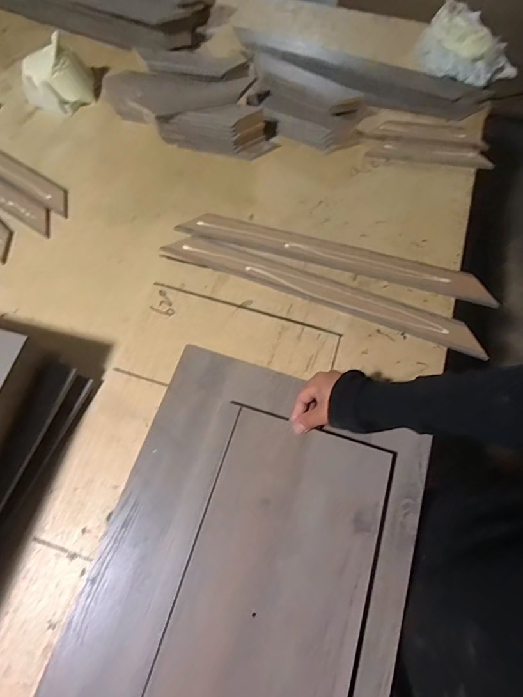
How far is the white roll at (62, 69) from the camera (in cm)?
72.6
